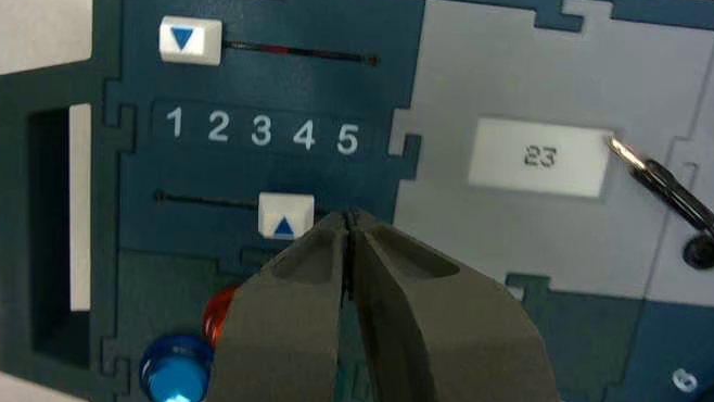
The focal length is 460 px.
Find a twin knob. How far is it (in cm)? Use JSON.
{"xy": [190, 41], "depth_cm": 14.0}
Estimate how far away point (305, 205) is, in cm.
16.0
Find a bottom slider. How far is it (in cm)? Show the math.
Location: (287, 216)
Endpoints: (284, 239), (287, 194)
Span in pixels = √((287 − 284)² + (239 − 194)²) = 45 px
True span ≈ 1.6 cm
Distance = focal length × true span / span in pixels = 460 × 1.6 / 45 = 16.4 cm
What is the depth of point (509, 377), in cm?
7.0
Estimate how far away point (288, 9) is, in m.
0.153
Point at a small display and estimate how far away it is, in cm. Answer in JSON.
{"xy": [540, 156], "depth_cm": 16.4}
